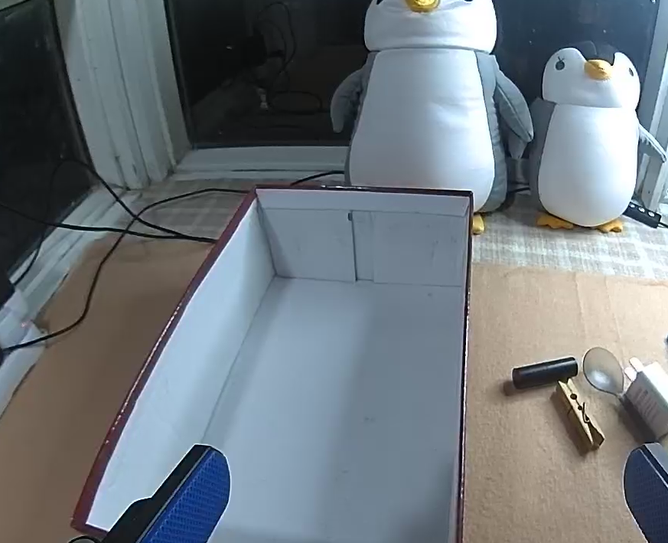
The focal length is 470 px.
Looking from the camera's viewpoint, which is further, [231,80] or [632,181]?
[231,80]

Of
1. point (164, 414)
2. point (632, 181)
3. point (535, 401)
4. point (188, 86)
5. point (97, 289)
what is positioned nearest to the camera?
point (164, 414)

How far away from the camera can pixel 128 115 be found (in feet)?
2.002

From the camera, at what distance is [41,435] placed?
348 mm

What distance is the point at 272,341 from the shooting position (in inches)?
15.76

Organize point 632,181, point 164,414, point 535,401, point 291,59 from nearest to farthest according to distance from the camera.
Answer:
point 164,414 < point 535,401 < point 632,181 < point 291,59

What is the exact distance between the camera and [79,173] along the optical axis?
610mm

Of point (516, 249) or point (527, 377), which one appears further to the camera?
point (516, 249)

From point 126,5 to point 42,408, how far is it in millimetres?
492

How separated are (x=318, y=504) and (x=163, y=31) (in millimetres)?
616

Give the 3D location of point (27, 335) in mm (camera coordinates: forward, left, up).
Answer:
(412, 322, -56)

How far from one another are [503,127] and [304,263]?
25.8cm

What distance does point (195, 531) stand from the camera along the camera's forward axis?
89 millimetres

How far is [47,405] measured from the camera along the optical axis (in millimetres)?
373

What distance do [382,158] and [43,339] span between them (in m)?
0.400

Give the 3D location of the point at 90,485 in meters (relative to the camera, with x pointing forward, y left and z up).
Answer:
(0.203, 0.132, -0.104)

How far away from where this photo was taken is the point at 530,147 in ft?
1.576

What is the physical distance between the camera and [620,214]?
1.529 ft

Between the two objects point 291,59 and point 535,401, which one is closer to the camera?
point 535,401

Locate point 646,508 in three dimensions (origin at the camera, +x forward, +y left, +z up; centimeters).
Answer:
(7.5, -6.5, -5.1)

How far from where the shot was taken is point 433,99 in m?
0.428

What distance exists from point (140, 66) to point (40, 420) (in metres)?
0.466

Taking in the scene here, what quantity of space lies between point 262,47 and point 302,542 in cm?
57.1
